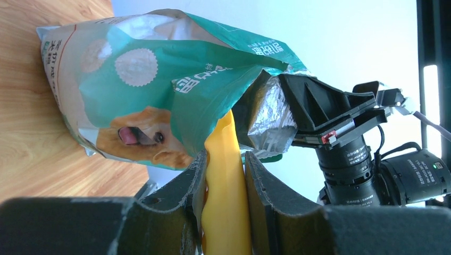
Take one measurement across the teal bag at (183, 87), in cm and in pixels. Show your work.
True size ≈ 30.7 cm
Opposite edges: (58, 106), (306, 69)
Size in the image = √((306 − 58)² + (106 − 69)²) = 251 px
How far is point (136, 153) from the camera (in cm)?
27.3
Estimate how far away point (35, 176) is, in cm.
28.9
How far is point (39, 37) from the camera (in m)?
0.33
